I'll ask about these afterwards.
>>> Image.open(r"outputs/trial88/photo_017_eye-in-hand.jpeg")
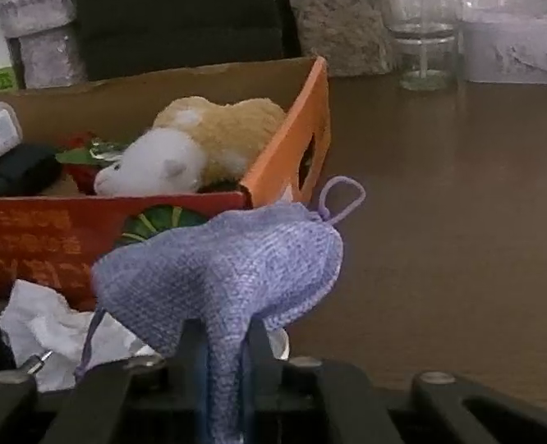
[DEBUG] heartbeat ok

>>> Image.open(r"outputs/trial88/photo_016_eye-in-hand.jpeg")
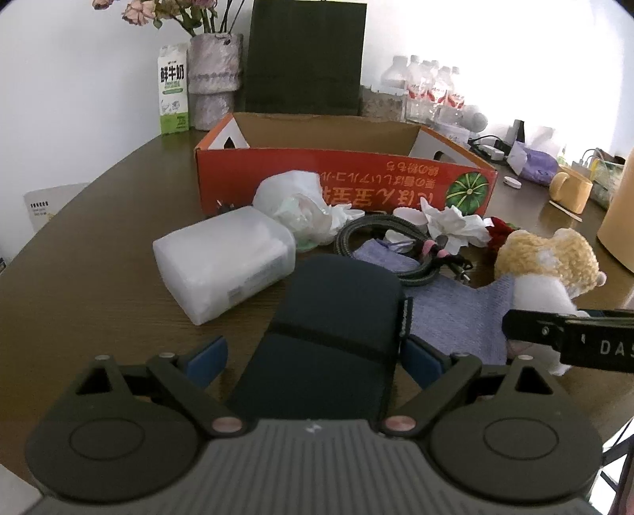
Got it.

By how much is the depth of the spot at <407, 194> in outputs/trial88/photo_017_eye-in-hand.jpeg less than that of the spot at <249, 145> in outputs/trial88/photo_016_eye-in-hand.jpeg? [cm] 6.4 cm.
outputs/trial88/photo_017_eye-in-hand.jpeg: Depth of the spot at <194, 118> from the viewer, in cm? About 40.7 cm.
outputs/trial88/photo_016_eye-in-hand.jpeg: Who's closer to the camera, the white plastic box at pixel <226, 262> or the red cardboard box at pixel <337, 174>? The white plastic box.
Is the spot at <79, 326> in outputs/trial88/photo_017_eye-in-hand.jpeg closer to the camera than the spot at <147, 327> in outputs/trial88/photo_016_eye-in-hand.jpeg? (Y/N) N.
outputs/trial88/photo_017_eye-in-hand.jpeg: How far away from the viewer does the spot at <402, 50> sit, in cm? About 57.6 cm.
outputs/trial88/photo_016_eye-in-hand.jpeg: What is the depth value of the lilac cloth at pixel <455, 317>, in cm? About 19.6 cm.
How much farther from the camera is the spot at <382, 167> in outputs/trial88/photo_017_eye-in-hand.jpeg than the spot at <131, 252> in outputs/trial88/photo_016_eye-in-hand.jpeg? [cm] 19.0 cm.
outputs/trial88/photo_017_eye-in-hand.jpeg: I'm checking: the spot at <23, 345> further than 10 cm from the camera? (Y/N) Y.
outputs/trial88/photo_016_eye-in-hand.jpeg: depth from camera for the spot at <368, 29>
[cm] About 57.3 cm.
